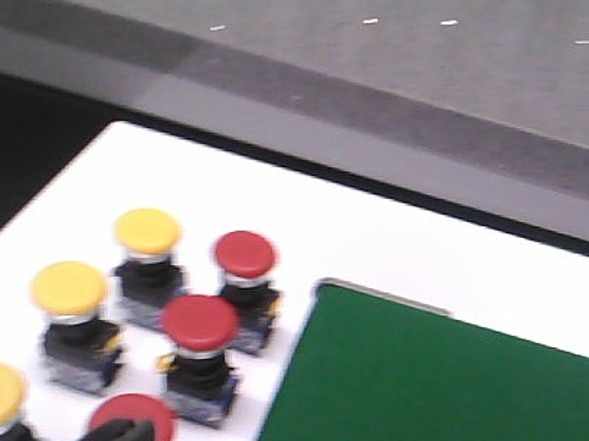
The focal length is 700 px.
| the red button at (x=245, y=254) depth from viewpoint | 401mm |
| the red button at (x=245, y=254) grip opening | 34mm |
